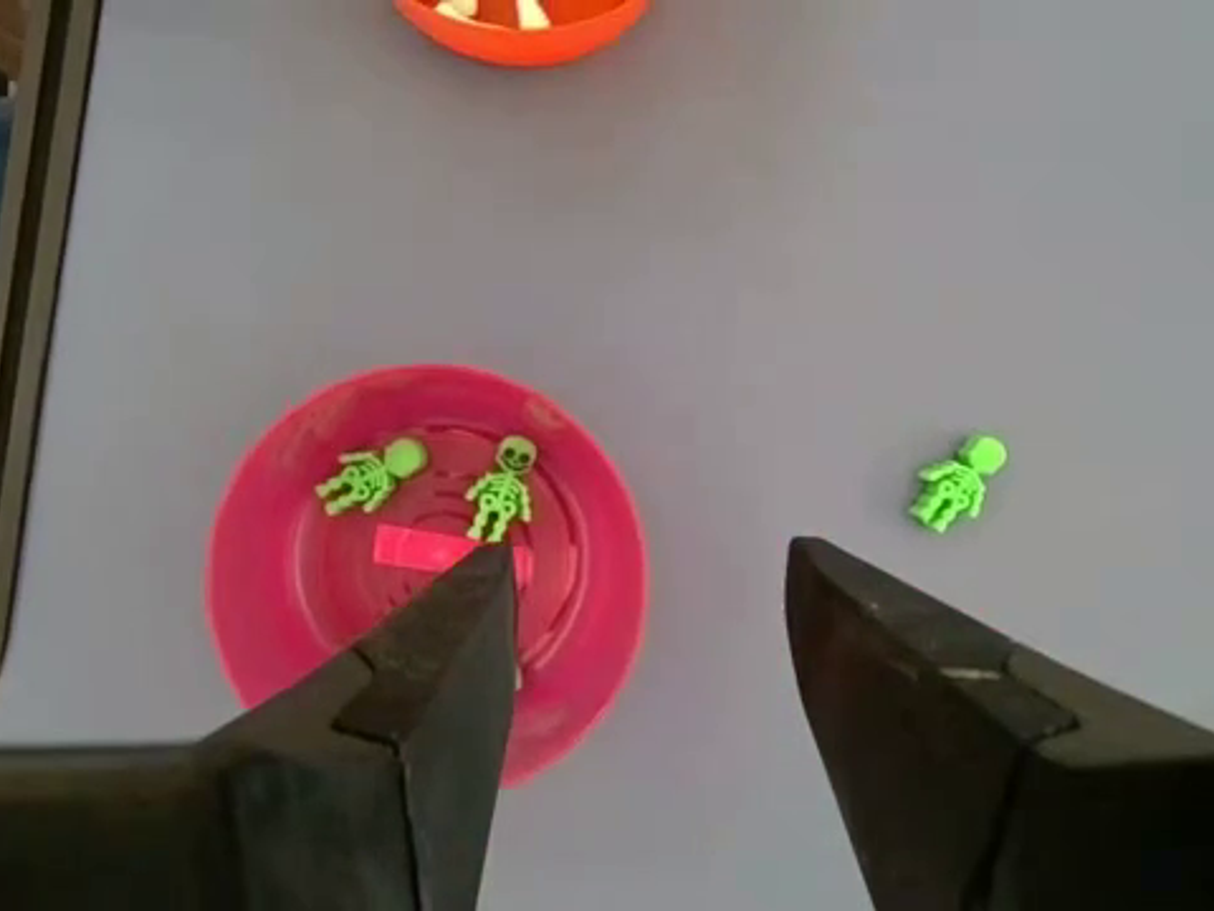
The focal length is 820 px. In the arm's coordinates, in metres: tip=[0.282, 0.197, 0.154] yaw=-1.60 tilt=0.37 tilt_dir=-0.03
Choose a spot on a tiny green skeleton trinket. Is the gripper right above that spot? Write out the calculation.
Tiny green skeleton trinket: at (954, 479)
Going straight down, the gripper lands at: (605, 520)
Offset right in the image ≈ 0.113 m
Offset up in the image ≈ 0.011 m
Image right, in the arm's axes = (cos(yaw), sin(yaw)) = (cos(-1.60), sin(-1.60)) = (-0.029, -1.000)
Image up, in the arm's axes = (-sin(yaw), cos(yaw)) = (1.000, -0.029)
Move = offset right * image right + offset up * image up = 0.113 * (-0.029, -1.000) + 0.011 * (1.000, -0.029) = (0.008, -0.113) m
Target = tip + move = (0.282, 0.197) + (0.008, -0.113) = (0.290, 0.084) m
Distance to move = sqrt(0.008^2 + (-0.113)^2) = 0.113 m
Lined up (within 0.02 m)? 0.113 >= 0.02, so no
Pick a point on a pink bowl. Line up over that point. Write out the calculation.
Pink bowl: at (312, 573)
Going straight down, the gripper lands at: (605, 520)
Offset right in the image ≈ -0.090 m
Offset up in the image ≈ -0.019 m
Image right, in the arm's axes = (cos(yaw), sin(yaw)) = (cos(-1.60), sin(-1.60)) = (-0.029, -1.000)
Image up, in the arm's axes = (-sin(yaw), cos(yaw)) = (1.000, -0.029)
Move = offset right * image right + offset up * image up = -0.090 * (-0.029, -1.000) + (-0.019) * (1.000, -0.029) = (-0.016, 0.091) m
Target = tip + move = (0.282, 0.197) + (-0.016, 0.091) = (0.266, 0.288) m
Distance to move = sqrt((-0.016)^2 + 0.091^2) = 0.092 m
Lined up to begin with (within 0.02 m)? 0.092 >= 0.02, so no
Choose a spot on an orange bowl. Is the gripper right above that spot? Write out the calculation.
Orange bowl: at (486, 39)
Going straight down, the gripper lands at: (605, 520)
Offset right in the image ≈ -0.034 m
Offset up in the image ≈ 0.137 m
Image right, in the arm's axes = (cos(yaw), sin(yaw)) = (cos(-1.60), sin(-1.60)) = (-0.029, -1.000)
Image up, in the arm's axes = (-sin(yaw), cos(yaw)) = (1.000, -0.029)
Move = offset right * image right + offset up * image up = -0.034 * (-0.029, -1.000) + 0.137 * (1.000, -0.029) = (0.138, 0.030) m
Target = tip + move = (0.282, 0.197) + (0.138, 0.030) = (0.420, 0.227) m
Distance to move = sqrt(0.138^2 + 0.030^2) = 0.141 m
Lined up (within 0.02 m)? 0.141 >= 0.02, so no
